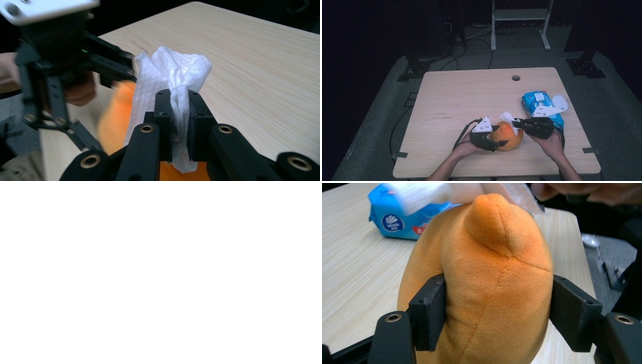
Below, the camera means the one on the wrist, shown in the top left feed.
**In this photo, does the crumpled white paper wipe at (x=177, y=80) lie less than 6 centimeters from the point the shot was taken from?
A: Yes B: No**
B

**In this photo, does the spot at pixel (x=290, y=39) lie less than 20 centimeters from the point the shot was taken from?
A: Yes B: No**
B

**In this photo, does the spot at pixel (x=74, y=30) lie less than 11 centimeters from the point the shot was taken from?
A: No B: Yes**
A

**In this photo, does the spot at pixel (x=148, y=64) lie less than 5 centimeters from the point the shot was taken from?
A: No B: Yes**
A

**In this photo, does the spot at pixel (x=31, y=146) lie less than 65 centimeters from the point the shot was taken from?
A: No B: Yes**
A

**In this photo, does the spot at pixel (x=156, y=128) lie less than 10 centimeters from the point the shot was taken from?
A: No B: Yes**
B

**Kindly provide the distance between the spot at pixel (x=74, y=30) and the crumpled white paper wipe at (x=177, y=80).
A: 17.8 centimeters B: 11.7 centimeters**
B

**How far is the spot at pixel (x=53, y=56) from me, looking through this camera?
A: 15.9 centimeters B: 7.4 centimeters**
A

